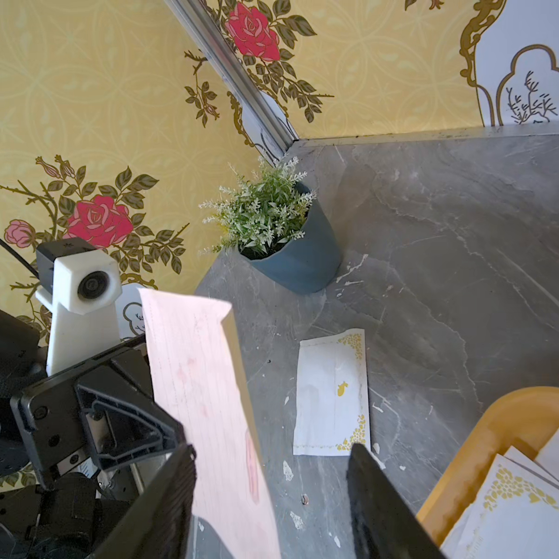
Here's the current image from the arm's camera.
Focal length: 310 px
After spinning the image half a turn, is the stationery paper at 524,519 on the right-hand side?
no
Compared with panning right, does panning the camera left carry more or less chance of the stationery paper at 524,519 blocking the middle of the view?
less
